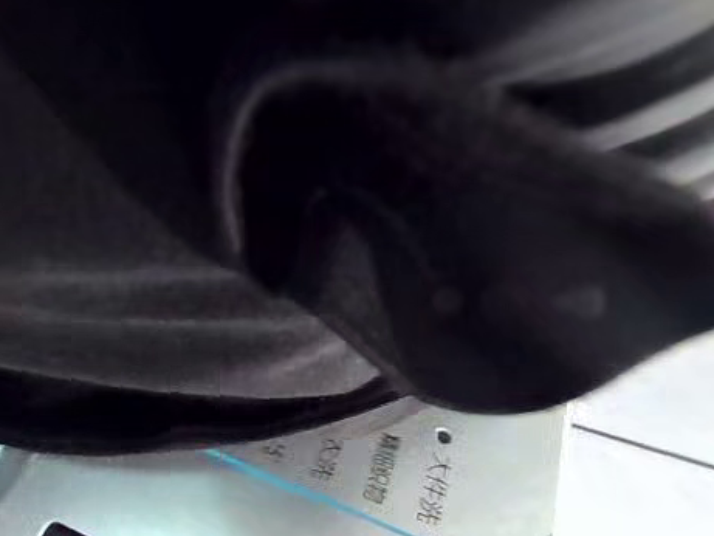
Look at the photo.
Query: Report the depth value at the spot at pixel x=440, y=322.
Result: 2.8 inches.
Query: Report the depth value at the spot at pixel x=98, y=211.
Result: 2.4 inches.
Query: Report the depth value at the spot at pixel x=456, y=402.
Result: 2.7 inches.
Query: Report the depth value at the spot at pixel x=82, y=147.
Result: 2.3 inches.
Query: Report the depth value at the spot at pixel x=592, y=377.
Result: 2.6 inches.
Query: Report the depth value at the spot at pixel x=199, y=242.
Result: 2.6 inches.
